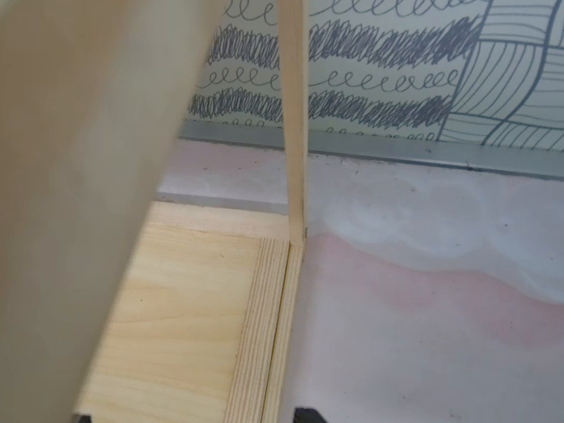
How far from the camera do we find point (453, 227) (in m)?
0.272

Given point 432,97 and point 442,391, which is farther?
point 432,97

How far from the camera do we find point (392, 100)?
0.313 metres

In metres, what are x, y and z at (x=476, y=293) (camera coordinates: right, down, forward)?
(0.109, 0.046, 0.248)

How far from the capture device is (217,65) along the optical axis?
1.032ft

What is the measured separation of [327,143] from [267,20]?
0.340ft

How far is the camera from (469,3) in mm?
251

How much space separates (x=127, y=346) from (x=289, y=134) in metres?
0.157

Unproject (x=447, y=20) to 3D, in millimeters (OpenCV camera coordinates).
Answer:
(96, -110, 260)

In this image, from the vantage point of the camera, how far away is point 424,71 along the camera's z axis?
0.951ft

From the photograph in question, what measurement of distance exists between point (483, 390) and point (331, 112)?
0.212m

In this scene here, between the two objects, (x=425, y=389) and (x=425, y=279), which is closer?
(x=425, y=389)

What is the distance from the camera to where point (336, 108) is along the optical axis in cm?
32.7

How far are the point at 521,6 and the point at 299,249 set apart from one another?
178 mm

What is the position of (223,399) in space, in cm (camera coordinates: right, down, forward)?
(-3.3, 9.8, 19.4)

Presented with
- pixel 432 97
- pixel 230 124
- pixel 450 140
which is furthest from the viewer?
pixel 230 124

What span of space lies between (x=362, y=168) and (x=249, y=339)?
15.6 cm

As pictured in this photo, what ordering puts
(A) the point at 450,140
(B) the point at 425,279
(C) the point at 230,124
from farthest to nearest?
1. (C) the point at 230,124
2. (A) the point at 450,140
3. (B) the point at 425,279

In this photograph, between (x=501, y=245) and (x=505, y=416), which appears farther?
(x=501, y=245)

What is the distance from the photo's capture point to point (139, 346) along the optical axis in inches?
8.29

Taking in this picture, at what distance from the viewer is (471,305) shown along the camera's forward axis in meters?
0.244

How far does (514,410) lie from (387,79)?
0.208 metres

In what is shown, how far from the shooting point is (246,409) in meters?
0.190
